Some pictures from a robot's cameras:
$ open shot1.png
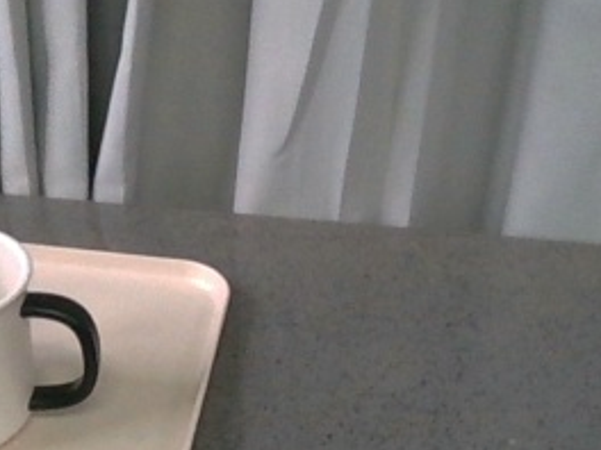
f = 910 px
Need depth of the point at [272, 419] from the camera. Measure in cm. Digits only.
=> 47.7
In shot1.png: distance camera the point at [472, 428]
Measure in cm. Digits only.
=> 48.5
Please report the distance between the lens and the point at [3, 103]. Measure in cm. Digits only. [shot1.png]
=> 63.7
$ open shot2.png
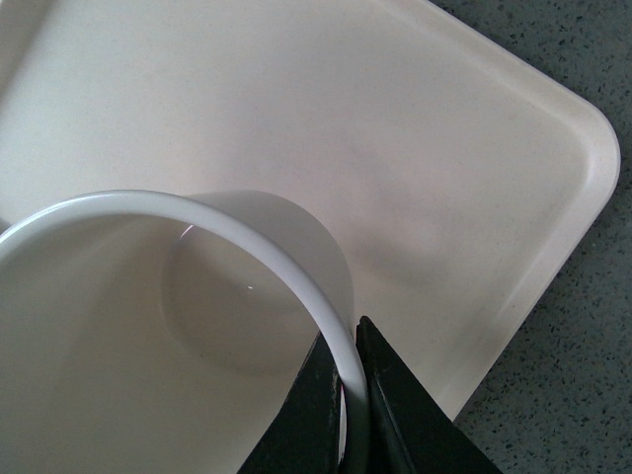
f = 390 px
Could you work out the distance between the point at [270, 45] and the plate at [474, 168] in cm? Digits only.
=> 12.3
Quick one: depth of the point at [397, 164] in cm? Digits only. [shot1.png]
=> 65.0
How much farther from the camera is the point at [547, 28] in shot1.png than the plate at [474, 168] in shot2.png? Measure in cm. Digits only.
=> 39.0
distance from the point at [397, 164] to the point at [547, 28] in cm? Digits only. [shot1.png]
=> 12.9
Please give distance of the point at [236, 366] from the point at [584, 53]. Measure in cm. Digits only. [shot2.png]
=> 22.9
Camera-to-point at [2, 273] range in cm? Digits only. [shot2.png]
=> 8.2
